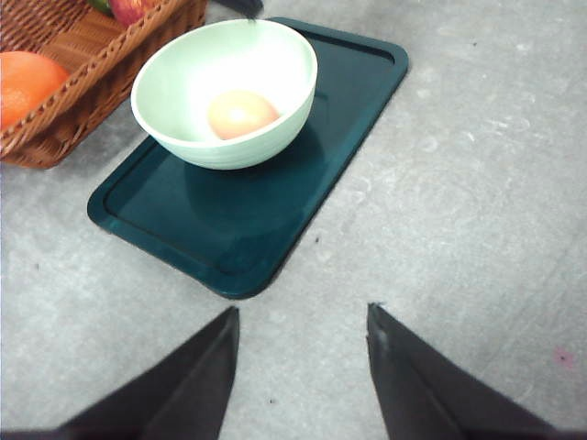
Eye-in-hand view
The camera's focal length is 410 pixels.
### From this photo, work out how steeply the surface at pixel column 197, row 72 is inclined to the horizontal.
60 deg

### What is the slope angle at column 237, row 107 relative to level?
7 deg

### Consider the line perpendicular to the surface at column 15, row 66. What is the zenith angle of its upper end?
24 deg

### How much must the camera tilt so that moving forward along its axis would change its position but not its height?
58 deg

